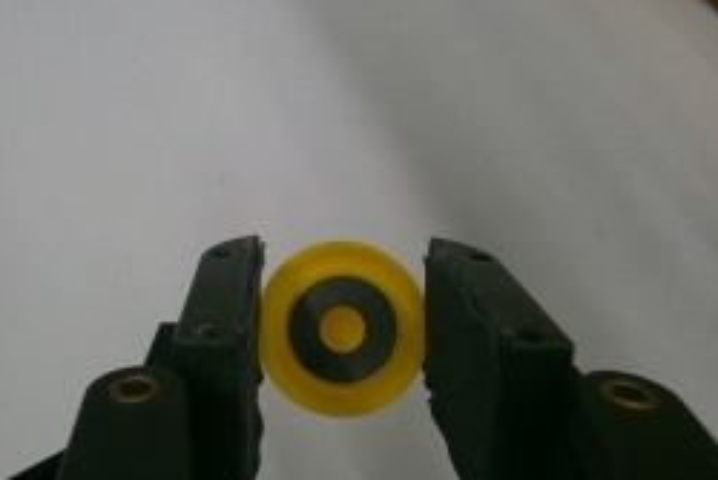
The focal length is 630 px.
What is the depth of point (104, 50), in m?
0.19
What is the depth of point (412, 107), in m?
0.18
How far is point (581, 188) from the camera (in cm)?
17.3
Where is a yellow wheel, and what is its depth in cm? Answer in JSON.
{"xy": [343, 314], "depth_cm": 8.8}
